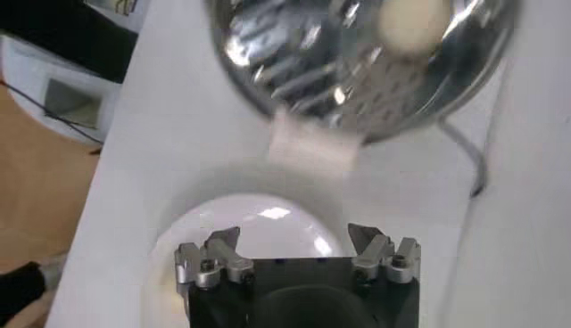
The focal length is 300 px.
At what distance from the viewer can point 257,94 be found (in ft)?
1.015

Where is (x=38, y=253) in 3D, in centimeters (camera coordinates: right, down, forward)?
(-98.9, 34.1, 116.1)

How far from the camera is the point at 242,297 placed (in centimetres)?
13.5

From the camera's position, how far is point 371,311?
128 mm

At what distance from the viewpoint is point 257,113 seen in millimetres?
468

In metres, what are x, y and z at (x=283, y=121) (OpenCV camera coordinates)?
(-0.005, -0.041, 0.268)

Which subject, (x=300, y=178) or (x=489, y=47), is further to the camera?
(x=300, y=178)

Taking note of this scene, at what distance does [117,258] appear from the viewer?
17.35 inches

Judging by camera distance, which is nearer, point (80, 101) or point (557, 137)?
point (557, 137)

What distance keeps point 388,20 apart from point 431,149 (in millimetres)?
255

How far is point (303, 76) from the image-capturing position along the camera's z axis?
323 millimetres

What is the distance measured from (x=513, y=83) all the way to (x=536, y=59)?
0.194 feet

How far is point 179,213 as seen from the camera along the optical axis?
45.2 cm

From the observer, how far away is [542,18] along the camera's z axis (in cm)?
50.0

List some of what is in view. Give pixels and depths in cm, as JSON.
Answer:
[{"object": "steamer", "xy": [294, 53], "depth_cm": 32.2}, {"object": "plate", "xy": [254, 223], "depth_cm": 45.1}]

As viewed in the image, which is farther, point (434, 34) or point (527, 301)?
point (527, 301)

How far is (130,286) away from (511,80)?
69.8 cm

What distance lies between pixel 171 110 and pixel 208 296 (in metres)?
0.382
